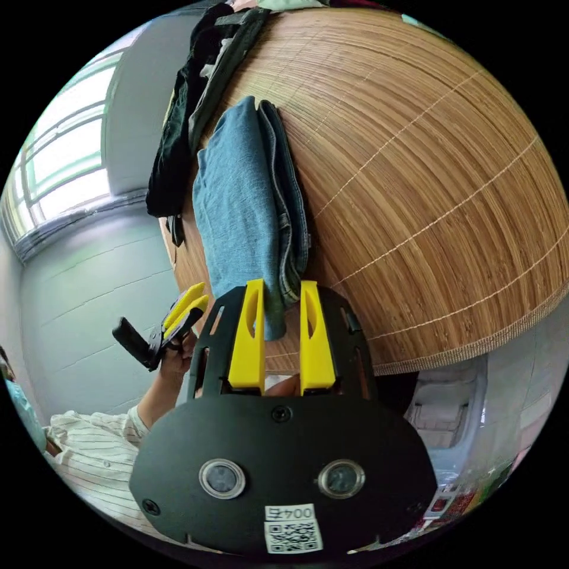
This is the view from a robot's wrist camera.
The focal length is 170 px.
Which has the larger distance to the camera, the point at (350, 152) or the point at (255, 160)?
the point at (255, 160)
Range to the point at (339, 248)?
approximately 16.6 centimeters
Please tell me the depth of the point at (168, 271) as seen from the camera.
approximately 182.7 centimeters
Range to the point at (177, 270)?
approximately 110.6 centimeters
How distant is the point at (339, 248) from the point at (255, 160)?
approximately 14.1 centimeters
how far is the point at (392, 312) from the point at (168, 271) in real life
approximately 235.4 centimeters
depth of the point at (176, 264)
approximately 107.0 centimeters
